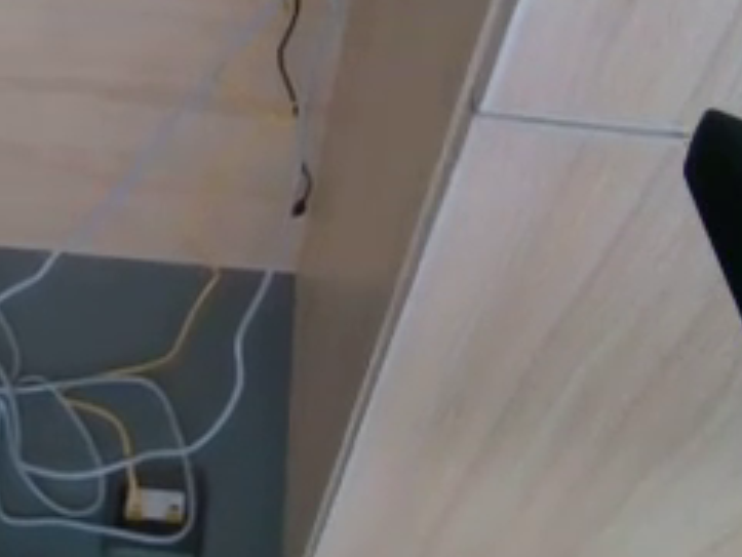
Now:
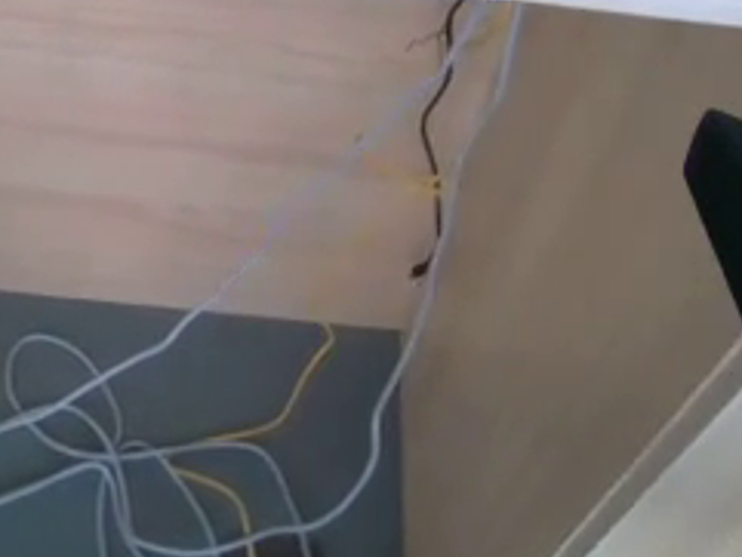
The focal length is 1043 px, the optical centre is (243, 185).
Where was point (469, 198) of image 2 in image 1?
[325, 128]
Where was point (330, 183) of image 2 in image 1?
[204, 120]
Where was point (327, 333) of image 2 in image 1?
[213, 274]
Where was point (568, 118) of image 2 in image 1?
[370, 29]
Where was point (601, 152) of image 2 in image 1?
[384, 52]
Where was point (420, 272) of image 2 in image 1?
[298, 212]
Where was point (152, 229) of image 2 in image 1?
[44, 171]
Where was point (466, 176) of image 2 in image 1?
[325, 109]
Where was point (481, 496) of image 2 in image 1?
[320, 401]
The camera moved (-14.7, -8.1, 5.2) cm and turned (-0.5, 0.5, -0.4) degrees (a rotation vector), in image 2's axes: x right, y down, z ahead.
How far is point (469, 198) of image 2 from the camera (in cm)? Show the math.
Same point in image 1: (325, 128)
Lens distortion: small
Without the rotation = (325, 128) rotated by (0.5, -0.5, 0.4) degrees = (316, 119)
Disparity in x = 316 - 469 = -153 px
Pixels from centre = 316 - 243 = 73 px
Depth = (focal length * move right - pixels from centre * move ahead) / disparity = (1043 * (-14.7) - 73 * 5.2) / (-153) = (-15332.1 - 379.6) / (-153) = -15711.7 / (-153) = 102.7 cm
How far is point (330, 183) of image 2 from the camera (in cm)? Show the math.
Same point in image 1: (204, 120)
Lens distortion: small
Without the rotation = (204, 120) rotated by (0.5, -0.5, 0.4) degrees = (195, 111)
Disparity in x = 195 - 330 = -135 px
Pixels from centre = 195 - 243 = -48 px
Depth = (focal length * move right - pixels from centre * move ahead) / disparity = (1043 * (-14.7) - (-48) * 5.2) / (-135) = (-15332.1 - (-249.6)) / (-135) = -15082.5 / (-135) = 111.7 cm
